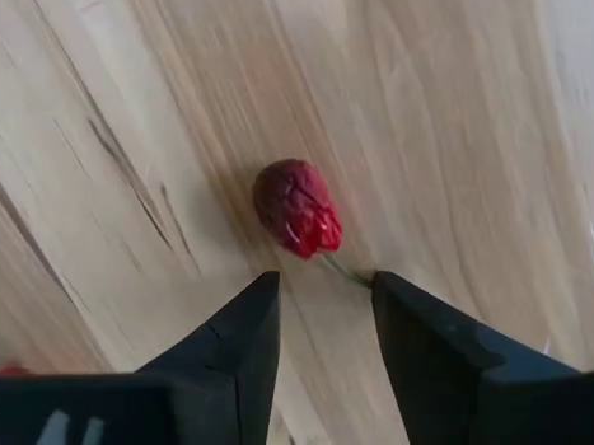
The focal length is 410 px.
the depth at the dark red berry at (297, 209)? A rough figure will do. It's 9 cm away.
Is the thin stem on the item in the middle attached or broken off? Still attached
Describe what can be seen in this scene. A small, dark red, wrinkled item that looks like a dried berry or bud lies on a pale wooden surface with visible grain. It has a thin greenish stem, and the two dark fingers of a gripper reach in from the bottom with a gap between them. A bit of something else red shows at the lower left edge.
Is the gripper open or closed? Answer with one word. Open
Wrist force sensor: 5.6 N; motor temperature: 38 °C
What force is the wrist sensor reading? The wrist force sensor reads 5.6 N.
